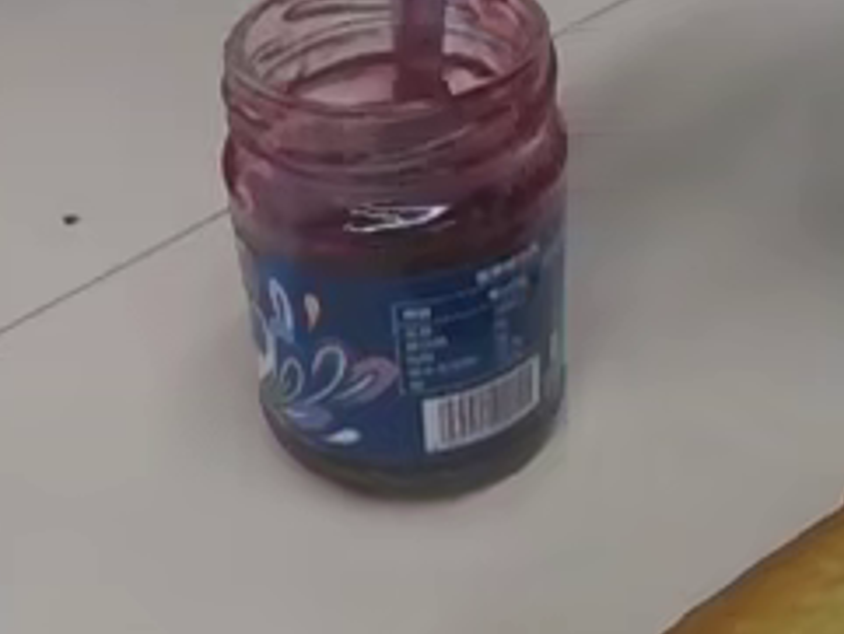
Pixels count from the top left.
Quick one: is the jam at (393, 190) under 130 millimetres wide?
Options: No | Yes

Yes

